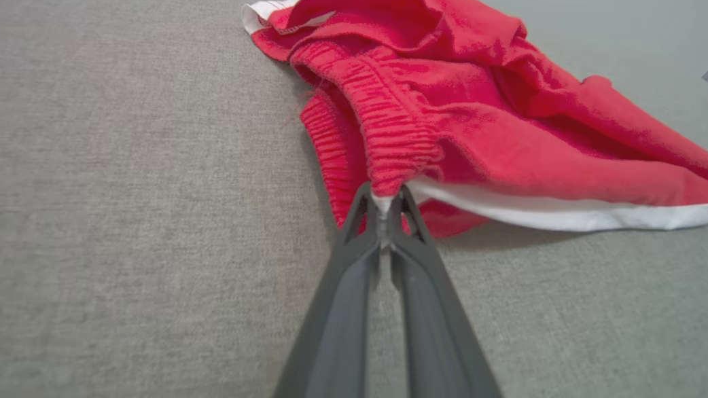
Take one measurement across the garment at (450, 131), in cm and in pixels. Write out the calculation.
Physical size ≈ 27.1 cm
Endpoints: (250, 33), (647, 228)
Size in pixels = √((647 - 250)² + (228 - 33)²) = 442 px
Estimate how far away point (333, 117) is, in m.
0.152
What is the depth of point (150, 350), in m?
0.097
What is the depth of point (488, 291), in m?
0.139
